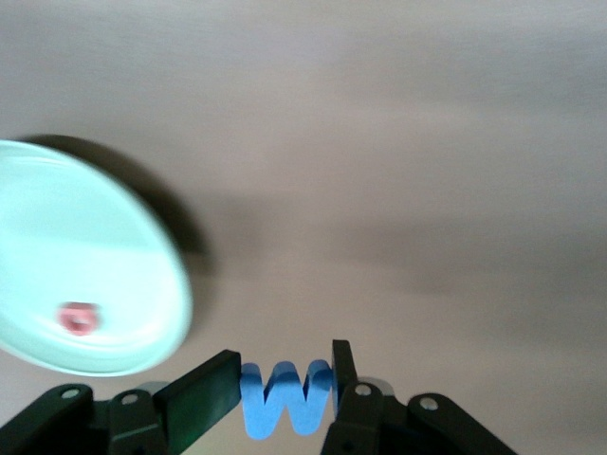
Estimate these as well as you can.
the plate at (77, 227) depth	269 mm
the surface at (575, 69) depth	196 mm
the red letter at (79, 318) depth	305 mm
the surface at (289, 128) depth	224 mm
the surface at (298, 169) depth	236 mm
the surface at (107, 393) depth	361 mm
